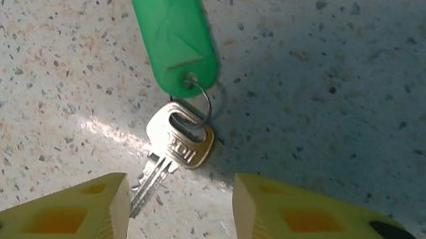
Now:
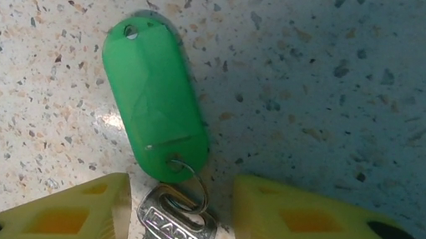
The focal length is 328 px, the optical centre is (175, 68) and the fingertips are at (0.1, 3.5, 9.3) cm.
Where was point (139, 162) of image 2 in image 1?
[155, 80]
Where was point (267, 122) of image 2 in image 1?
[262, 46]
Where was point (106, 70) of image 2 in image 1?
[133, 3]
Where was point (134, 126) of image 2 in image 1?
[155, 49]
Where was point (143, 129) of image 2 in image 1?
[162, 52]
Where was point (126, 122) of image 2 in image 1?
[148, 46]
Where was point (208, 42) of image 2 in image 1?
out of view
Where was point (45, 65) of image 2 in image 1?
[77, 1]
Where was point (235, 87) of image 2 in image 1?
[238, 17]
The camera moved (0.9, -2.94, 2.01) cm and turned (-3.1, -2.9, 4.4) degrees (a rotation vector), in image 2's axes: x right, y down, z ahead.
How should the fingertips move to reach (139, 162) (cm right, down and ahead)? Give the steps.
Same point in image 1: (155, 80)
Lens distortion: small
With the camera's turn undone = (155, 80) rotated by (3.1, 2.9, -4.4) degrees = (172, 63)
Disparity in y = 63 - 162 = -99 px
Pixels from centre = 63 - 68 = -5 px
Depth = (focal length * move down - pixels from centre * move ahead) / disparity = (328 * (-2.94) - (-5) * 2.01) / (-99) = (-964.32 - (-10.05)) / (-99) = -954.27 / (-99) = 9.6 cm
Right of the camera = (x - centre x) * depth / focal length = (139 - 175) * 9.6 / 328 = -1.1 cm
Down from the camera = (y - centre y) * depth / focal length = (162 - 68) * 9.6 / 328 = 2.8 cm
Offset = (right, down, depth) - fingertips = (-1.1, 2.8, 9.6) - (0.1, 3.5, 9.3) = (-1.2, -0.7, 0.3) cm
Would the fingertips close on that exact spot? maybe
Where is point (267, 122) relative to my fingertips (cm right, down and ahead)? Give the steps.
Same point in image 1: (262, 46)
Lens distortion: small
With the camera's turn undone = (262, 46) rotated by (3.1, 2.9, -4.4) degrees = (278, 20)
Disparity in y = 20 - 122 = -102 px
Pixels from centre = 20 - 68 = -48 px
Depth = (focal length * move down - pixels from centre * move ahead) / disparity = (328 * (-2.94) - (-48) * 2.01) / (-102) = (-964.32 - (-96.48)) / (-102) = -867.84 / (-102) = 8.5 cm
Right of the camera = (x - centre x) * depth / focal length = (267 - 175) * 8.5 / 328 = 2.4 cm
Down from the camera = (y - centre y) * depth / focal length = (122 - 68) * 8.5 / 328 = 1.4 cm
Offset = (right, down, depth) - fingertips = (2.4, 1.4, 8.5) - (0.1, 3.5, 9.3) = (2.3, -2.1, -0.8) cm
Would the fingertips close on that exact spot? no
